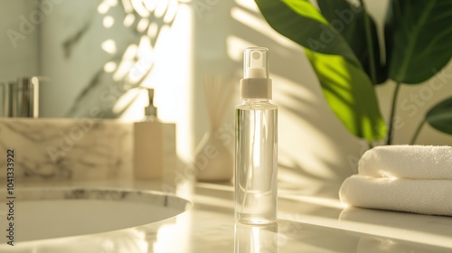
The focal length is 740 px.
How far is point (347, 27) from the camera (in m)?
1.141
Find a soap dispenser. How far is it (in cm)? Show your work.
Pixel: (153, 145)
Edges: (153, 89), (153, 178)
Apparent size = 178 - 89 = 89 px
Physical size ≈ 15.9 cm
Depth = focal length × physical size / apparent size = 740 × 15.9 / 89 = 132.2 cm
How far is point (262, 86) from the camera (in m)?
0.799
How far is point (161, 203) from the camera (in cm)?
104.1
